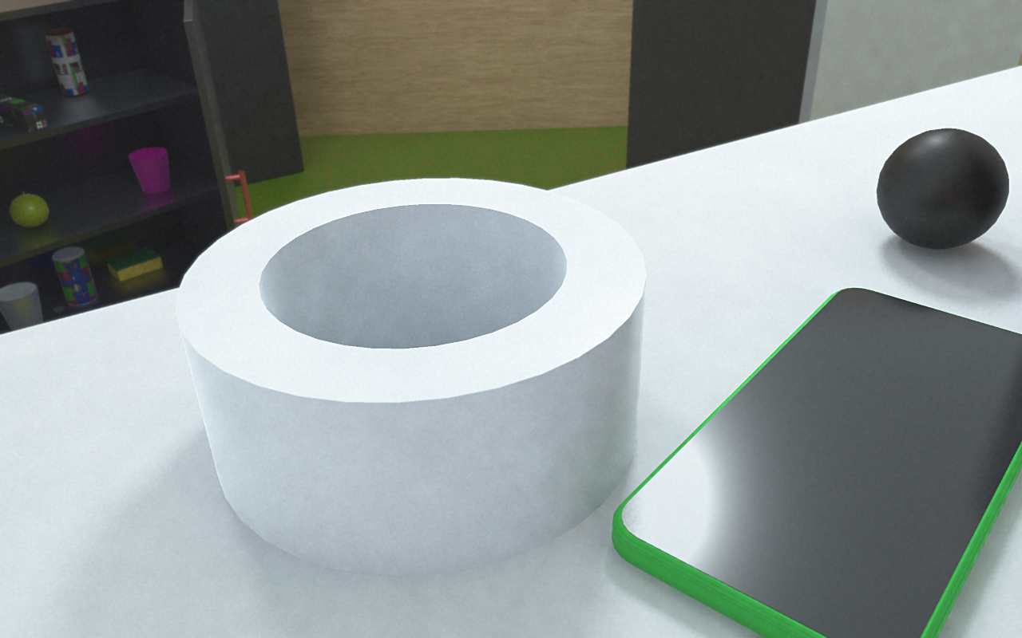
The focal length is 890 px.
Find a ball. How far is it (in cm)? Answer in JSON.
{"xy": [942, 188], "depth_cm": 29.9}
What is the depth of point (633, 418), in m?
0.22
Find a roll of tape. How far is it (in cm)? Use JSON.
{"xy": [422, 416], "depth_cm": 17.5}
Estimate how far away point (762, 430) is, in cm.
22.5
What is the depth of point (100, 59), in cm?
200.6
